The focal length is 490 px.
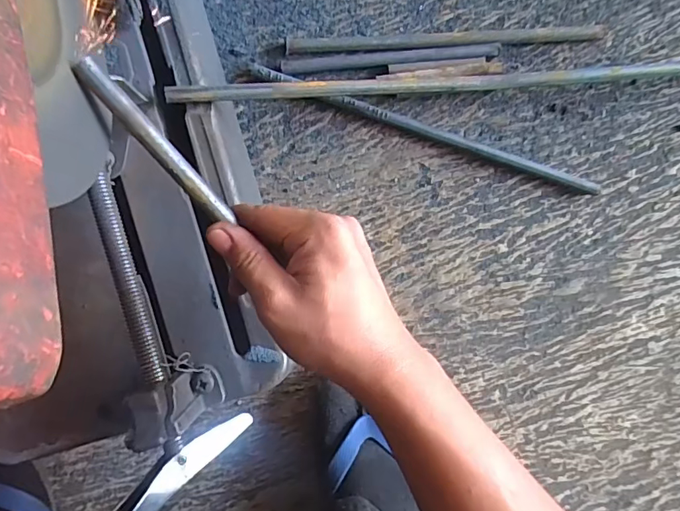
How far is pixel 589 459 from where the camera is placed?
46.7 cm

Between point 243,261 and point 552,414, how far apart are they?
358 mm

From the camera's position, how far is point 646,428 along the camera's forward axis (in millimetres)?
467

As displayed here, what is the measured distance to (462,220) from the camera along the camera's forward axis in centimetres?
46.0

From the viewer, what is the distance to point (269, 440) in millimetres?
462

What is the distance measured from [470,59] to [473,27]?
40 millimetres

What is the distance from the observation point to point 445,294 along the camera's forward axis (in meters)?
0.46

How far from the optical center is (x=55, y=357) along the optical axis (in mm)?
129

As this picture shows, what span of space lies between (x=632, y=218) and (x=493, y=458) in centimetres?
32.8

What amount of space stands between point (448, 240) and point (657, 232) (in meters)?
0.20

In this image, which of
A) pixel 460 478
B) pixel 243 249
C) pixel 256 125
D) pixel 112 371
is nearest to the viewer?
pixel 460 478

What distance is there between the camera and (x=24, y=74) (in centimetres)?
14.1

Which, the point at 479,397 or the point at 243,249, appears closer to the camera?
the point at 243,249

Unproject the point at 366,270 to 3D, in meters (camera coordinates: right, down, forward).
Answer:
(0.014, 0.008, 0.258)

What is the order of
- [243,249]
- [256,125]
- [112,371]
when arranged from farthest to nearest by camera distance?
1. [256,125]
2. [112,371]
3. [243,249]

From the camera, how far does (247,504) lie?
462 millimetres

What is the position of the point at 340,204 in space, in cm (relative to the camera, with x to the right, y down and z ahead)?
(0.0, -4.7, 45.8)

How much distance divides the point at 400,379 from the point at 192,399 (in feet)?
0.64

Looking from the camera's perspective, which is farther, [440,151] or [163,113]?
[440,151]

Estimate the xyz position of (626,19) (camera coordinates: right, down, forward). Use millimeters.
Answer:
(265, -218, 455)

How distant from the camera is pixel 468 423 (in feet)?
0.82

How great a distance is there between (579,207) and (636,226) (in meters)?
0.06

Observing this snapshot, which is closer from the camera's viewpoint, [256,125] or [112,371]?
[112,371]
